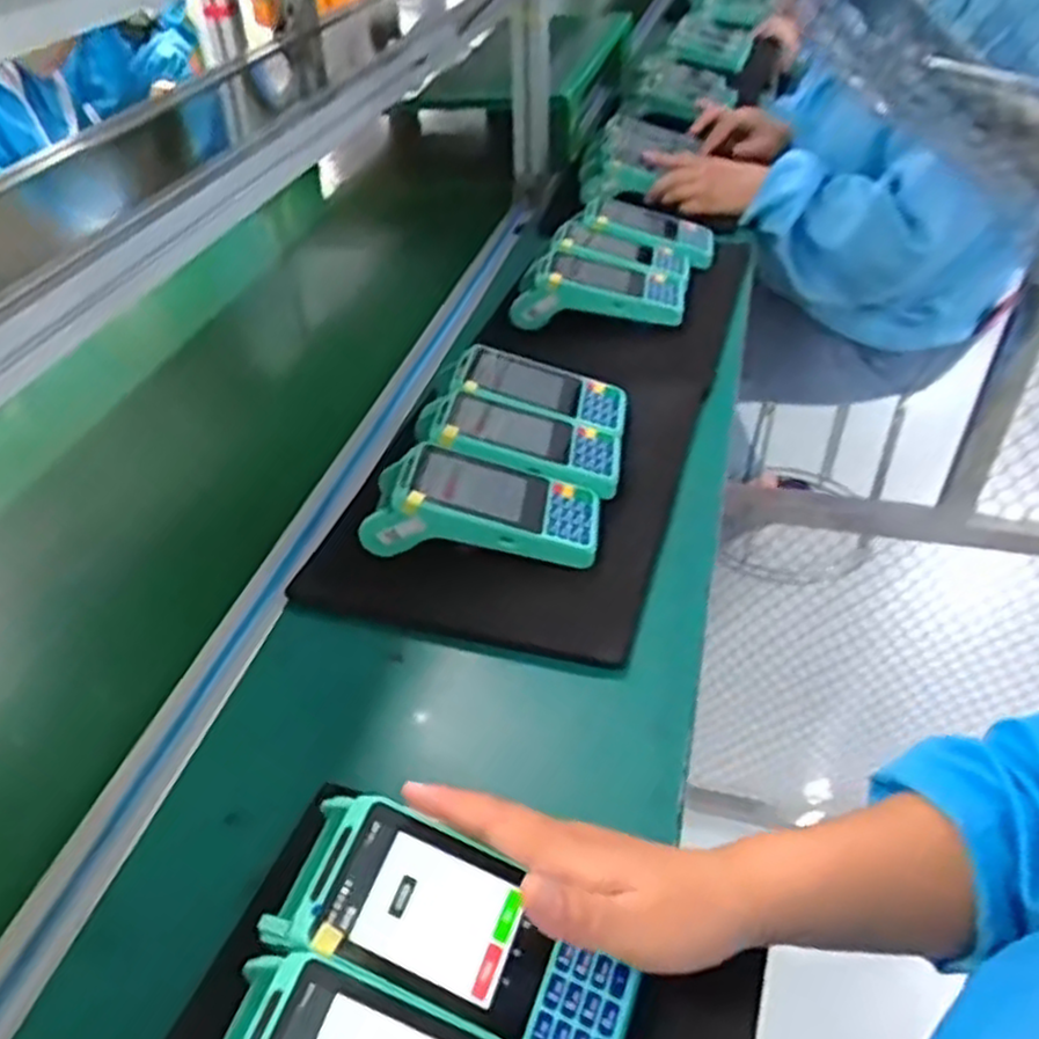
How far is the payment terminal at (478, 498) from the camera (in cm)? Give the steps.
Endpoints: (361, 521), (598, 537)
Real span ≈ 17.6 cm
Span in pixels = √((598 - 361)² + (537 - 521)²) = 238 px
Focal length ≈ 830 px
Distance from the camera = focal length · real span / span in pixels = 830 · 17.6 / 238 = 61.4 cm
